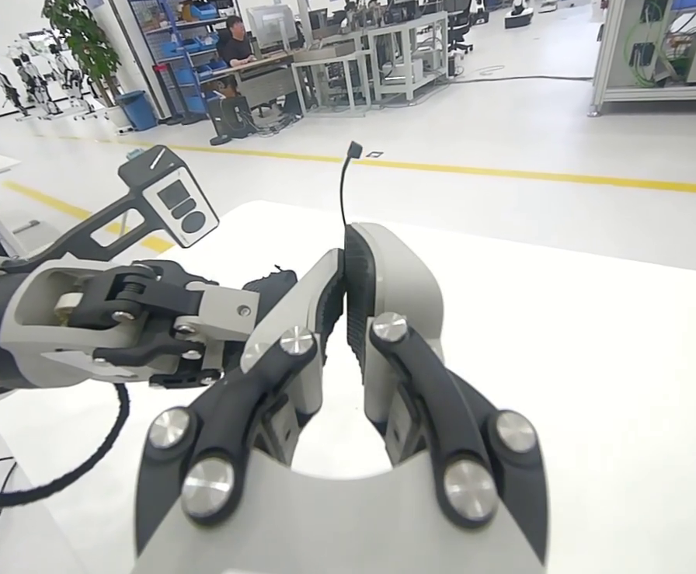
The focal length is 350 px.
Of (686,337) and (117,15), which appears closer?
(686,337)

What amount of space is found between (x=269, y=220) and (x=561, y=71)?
431.1 cm

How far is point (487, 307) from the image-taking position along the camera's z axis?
18.12 inches

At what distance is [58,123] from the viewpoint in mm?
5159

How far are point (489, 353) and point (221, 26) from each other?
5.500m

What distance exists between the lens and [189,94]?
431.4cm

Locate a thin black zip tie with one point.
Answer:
[344,195]

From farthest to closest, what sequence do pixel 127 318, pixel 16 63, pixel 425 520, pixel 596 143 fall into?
pixel 16 63 → pixel 596 143 → pixel 127 318 → pixel 425 520

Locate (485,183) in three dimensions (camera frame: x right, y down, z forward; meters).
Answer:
(0.862, -0.663, 2.116)

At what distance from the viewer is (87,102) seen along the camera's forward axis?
16.799 feet

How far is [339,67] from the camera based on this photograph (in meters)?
3.855

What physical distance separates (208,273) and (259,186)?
7.209ft

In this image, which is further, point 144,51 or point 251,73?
point 144,51

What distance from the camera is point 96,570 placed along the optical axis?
1.058 feet

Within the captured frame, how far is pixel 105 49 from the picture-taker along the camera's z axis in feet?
13.632

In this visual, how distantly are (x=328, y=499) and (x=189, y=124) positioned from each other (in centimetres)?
551.2

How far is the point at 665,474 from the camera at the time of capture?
306 millimetres

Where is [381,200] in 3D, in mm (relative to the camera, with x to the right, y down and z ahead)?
(210, -571, 2192)
